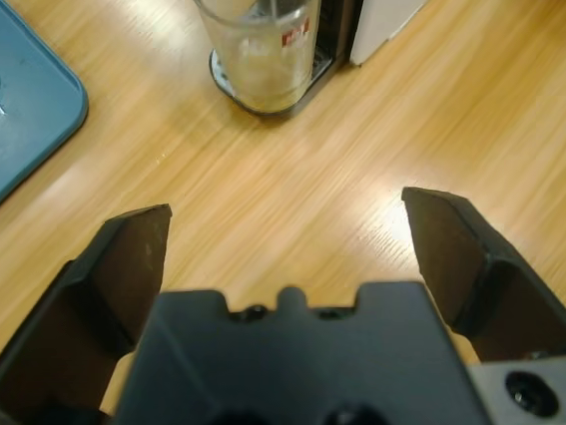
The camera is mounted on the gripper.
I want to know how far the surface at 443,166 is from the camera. 10 in.
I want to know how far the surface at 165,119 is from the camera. 10 in.
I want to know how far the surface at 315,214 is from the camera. 10 in.
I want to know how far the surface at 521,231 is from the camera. 9 in.
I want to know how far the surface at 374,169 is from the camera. 10 in.
